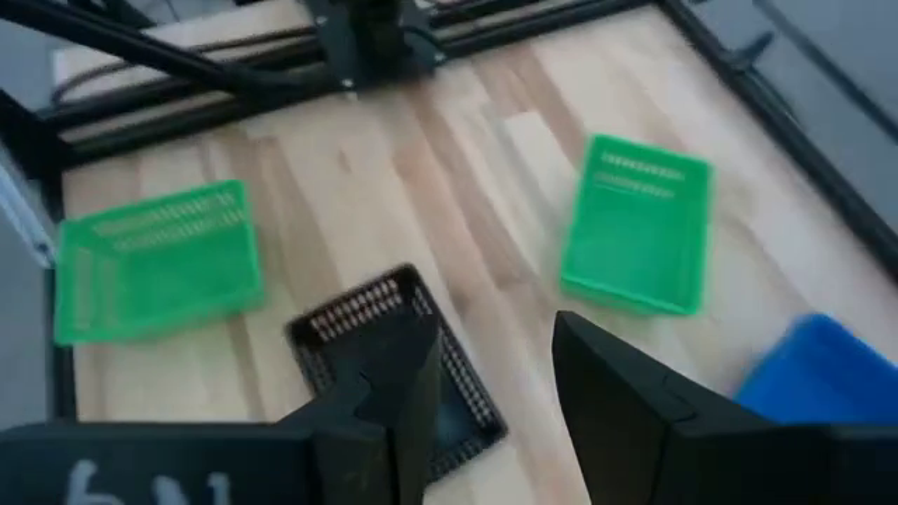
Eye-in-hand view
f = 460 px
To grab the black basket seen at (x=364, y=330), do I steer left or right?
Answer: Left.
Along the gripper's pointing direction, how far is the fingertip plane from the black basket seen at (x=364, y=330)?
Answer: Approximately 26.1 centimeters.
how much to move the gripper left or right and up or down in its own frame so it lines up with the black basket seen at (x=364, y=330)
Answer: 9.0 centimeters to the left, then 15.0 centimeters down.
